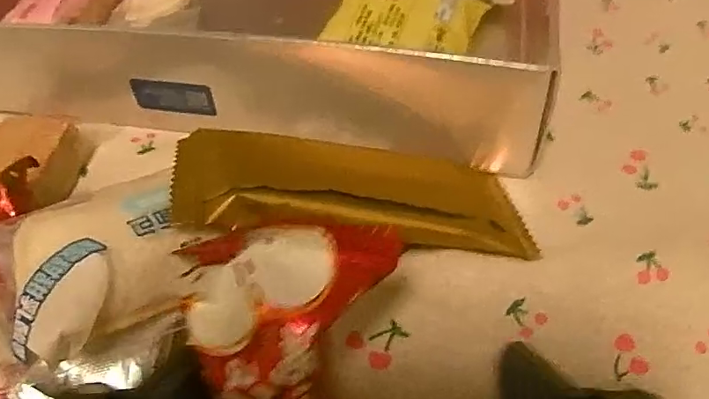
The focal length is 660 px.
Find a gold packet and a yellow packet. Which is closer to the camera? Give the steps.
Gold packet: at (234, 181), depth ≈ 17.3 cm
Yellow packet: at (377, 13), depth ≈ 23.9 cm
Depths: 17.3 < 23.9
Answer: gold packet
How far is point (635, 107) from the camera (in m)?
0.242
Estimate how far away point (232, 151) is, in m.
0.184
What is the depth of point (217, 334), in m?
0.132
